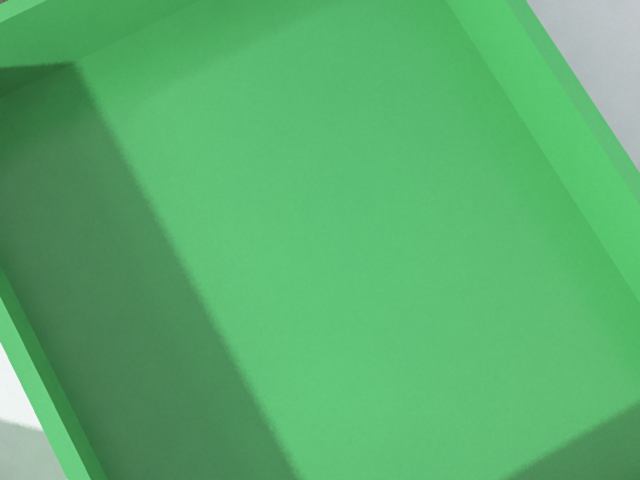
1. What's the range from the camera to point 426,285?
43.9 centimetres.
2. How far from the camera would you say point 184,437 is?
42.4 centimetres.
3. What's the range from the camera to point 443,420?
42.6 centimetres.
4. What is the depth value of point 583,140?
41.3 centimetres.
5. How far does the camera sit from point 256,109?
45.7 centimetres.
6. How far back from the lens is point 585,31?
47.0 centimetres.
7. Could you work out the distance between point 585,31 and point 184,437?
20.7 centimetres.
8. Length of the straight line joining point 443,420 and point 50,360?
13.4 centimetres.
